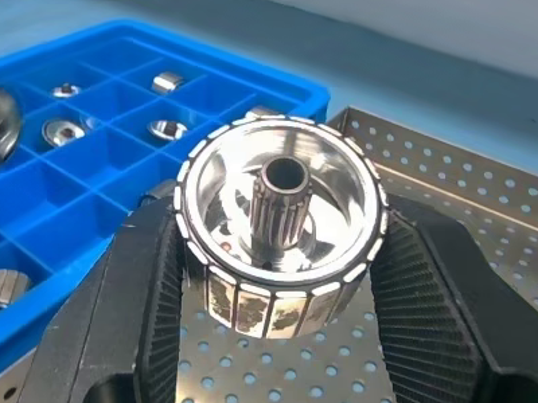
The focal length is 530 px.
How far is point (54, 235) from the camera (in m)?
0.30
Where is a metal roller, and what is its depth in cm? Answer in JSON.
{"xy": [283, 223], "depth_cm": 8.3}
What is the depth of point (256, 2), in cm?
76.1
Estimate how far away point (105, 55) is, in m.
0.49
